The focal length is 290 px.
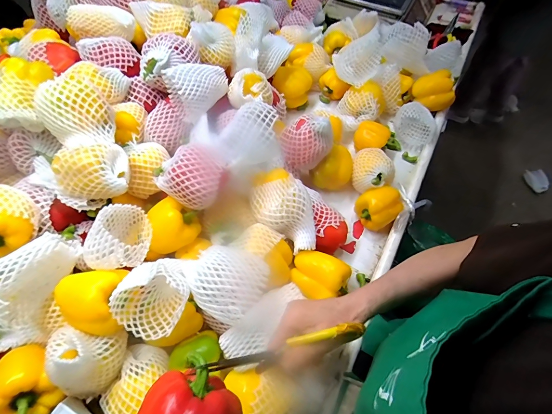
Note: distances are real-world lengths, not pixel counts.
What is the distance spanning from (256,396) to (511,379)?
286 millimetres

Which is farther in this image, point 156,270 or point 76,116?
point 76,116

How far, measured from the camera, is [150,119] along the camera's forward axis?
0.551 m

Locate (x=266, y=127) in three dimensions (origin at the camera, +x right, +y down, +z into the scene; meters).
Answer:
(-0.016, -0.128, 0.469)

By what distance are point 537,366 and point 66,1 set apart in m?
0.901

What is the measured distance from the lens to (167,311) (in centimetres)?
42.2

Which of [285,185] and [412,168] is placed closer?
[285,185]

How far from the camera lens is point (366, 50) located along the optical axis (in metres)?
0.708

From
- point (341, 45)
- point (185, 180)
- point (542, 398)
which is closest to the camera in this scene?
point (542, 398)

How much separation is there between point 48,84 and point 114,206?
7.97 inches

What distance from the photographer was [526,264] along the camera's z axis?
26.7cm

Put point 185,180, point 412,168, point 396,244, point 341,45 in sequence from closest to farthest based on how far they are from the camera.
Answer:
point 185,180
point 396,244
point 412,168
point 341,45

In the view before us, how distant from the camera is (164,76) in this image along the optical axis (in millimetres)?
496

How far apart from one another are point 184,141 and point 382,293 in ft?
1.428

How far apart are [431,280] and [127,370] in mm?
414

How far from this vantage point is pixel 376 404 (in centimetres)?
21.6

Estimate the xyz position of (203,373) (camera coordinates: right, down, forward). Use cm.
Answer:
(-6.2, 14.3, 25.0)

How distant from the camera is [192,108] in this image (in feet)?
1.753

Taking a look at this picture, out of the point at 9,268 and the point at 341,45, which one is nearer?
the point at 9,268

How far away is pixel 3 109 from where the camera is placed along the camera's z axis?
43.9 centimetres

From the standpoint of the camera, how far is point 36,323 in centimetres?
44.1

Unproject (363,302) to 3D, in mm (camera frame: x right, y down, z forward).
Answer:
(98, 106, 327)

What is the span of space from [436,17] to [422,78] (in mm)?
633
